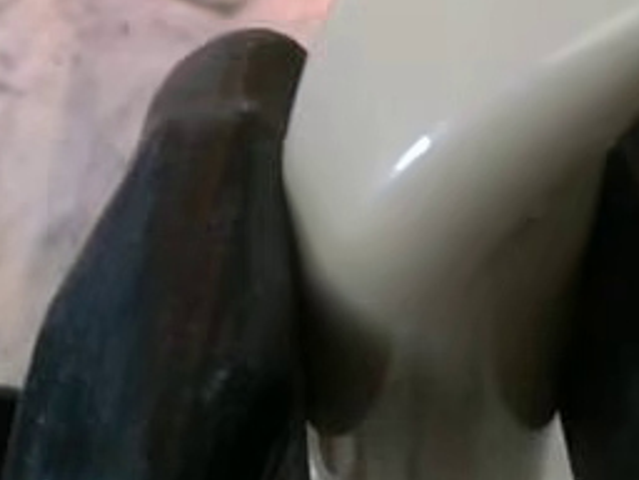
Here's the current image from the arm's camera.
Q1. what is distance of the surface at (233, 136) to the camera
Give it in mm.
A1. Roughly 70 millimeters.

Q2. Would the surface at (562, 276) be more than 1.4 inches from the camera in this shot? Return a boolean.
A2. True

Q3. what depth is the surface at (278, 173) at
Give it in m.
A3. Roughly 0.068 meters.

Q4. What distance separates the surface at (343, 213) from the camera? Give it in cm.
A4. Roughly 6.1 centimeters.

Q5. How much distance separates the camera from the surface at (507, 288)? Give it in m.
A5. Roughly 0.063 meters.

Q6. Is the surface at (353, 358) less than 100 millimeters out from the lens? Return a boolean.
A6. True

